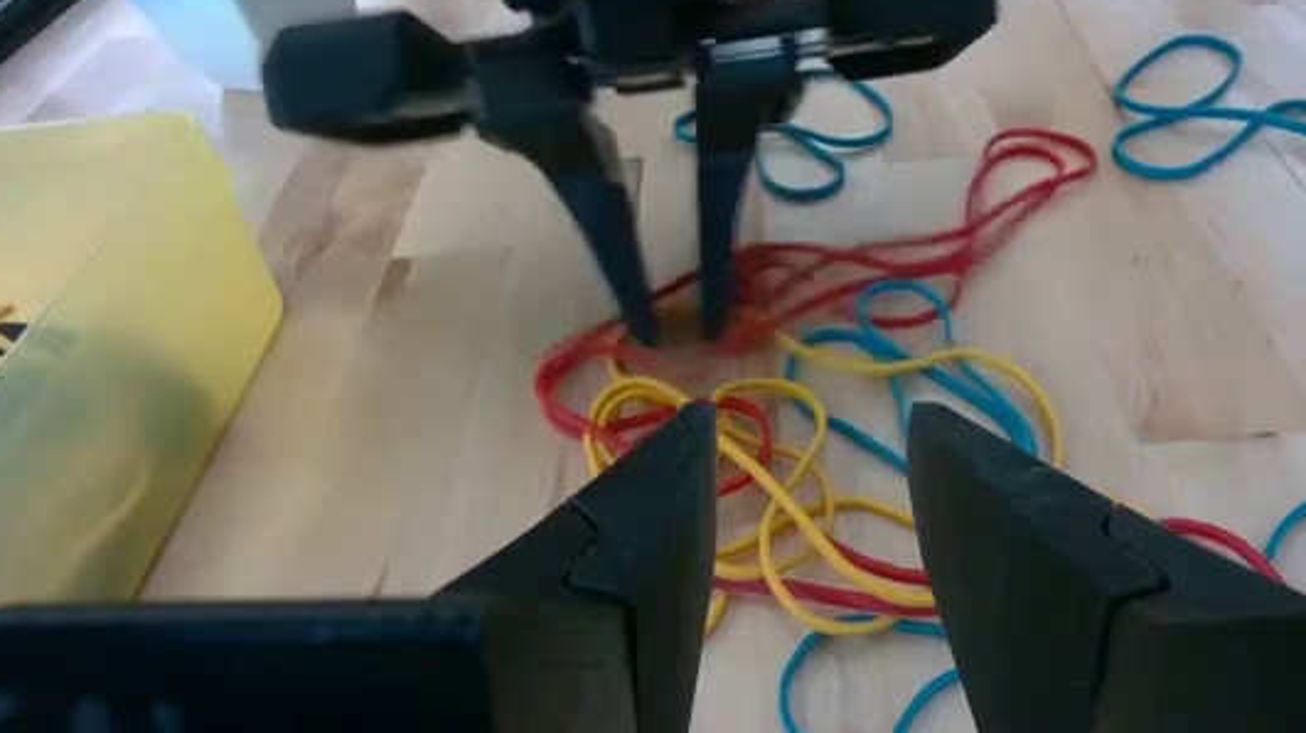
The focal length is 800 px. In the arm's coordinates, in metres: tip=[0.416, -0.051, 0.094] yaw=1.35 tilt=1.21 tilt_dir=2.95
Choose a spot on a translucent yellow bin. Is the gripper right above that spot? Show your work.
Translucent yellow bin: pixel (153, 328)
Spot straight below the gripper: (825, 690)
Gap right in the image ≈ -0.164 m
Gap up in the image ≈ 0.077 m
Image right, in the arm's axes = (cos(yaw), sin(yaw)) = (cos(1.35), sin(1.35)) = (0.219, 0.976)
Image up, in the arm's axes = (-sin(yaw), cos(yaw)) = (-0.976, 0.219)
Move = gap right × image right + gap up × image up = -0.164 × (0.219, 0.976) + 0.077 × (-0.976, 0.219) = (-0.111, -0.143) m
Target = tip + move = (0.416, -0.051) + (-0.111, -0.143) = (0.305, -0.194) m
Distance to move = √((-0.111)² + (-0.143)²) = 0.181 m
Lined up (within 0.02 m)? 0.181 ≥ 0.02, so no
